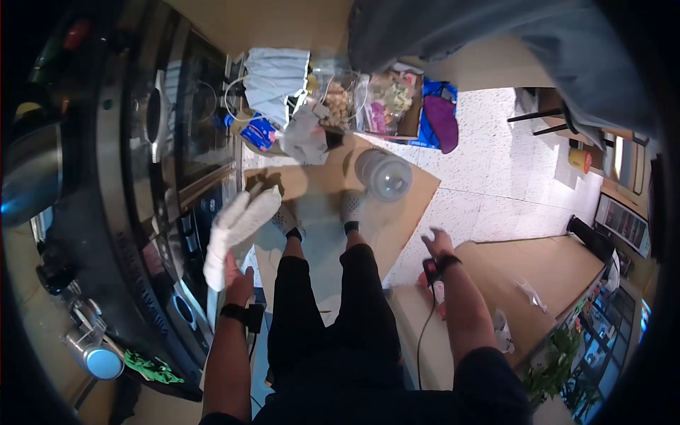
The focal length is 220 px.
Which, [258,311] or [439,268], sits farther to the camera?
[439,268]

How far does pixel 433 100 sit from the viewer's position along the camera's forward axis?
2.357 feet

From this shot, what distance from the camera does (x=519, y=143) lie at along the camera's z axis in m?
1.066

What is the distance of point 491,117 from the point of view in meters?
1.010

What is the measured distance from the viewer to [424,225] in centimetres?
123.0

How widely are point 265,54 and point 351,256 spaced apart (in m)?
0.792

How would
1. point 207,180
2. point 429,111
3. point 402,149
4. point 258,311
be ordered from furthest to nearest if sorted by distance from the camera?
1. point 402,149
2. point 429,111
3. point 207,180
4. point 258,311

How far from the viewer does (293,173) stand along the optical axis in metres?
1.058

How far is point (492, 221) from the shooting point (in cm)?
128.8

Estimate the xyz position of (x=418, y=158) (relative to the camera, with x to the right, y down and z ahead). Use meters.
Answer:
(0.457, -0.269, 1.092)

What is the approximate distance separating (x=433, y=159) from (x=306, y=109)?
0.750 m

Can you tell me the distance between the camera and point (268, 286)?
1.249 m

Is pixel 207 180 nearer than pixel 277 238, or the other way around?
pixel 207 180

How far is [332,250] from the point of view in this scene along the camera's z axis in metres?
1.221

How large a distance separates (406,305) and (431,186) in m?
0.750

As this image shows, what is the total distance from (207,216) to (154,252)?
1.186 ft

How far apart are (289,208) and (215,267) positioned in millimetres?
629

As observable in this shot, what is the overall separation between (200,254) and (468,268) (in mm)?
1477

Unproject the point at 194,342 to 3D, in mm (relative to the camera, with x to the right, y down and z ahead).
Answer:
(-429, 410, 470)

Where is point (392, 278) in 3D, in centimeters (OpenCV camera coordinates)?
(38.9, 46.4, 135.7)

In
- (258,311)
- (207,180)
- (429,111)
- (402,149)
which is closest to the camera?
(258,311)

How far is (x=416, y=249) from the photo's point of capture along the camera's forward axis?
128.8 centimetres

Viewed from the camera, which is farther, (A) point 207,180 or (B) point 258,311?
(A) point 207,180
